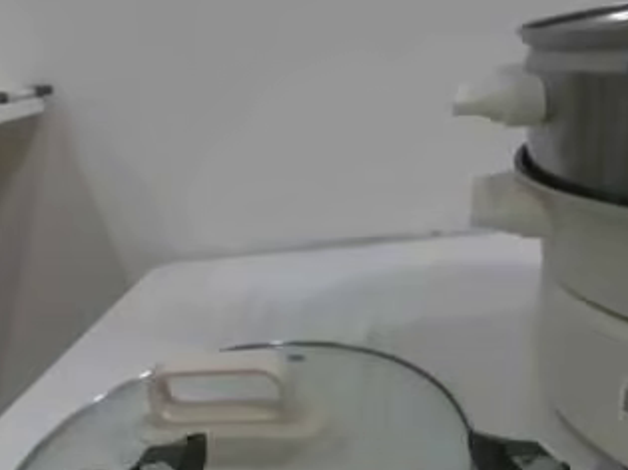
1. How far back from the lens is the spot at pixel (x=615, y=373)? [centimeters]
30.6 cm
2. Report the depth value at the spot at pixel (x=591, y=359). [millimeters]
321 mm
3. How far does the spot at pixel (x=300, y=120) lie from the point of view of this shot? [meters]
0.707 m
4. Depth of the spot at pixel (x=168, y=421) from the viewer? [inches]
15.3 in
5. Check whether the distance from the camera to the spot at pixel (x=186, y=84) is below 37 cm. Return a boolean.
false
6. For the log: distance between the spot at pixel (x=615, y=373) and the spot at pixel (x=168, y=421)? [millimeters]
249 mm
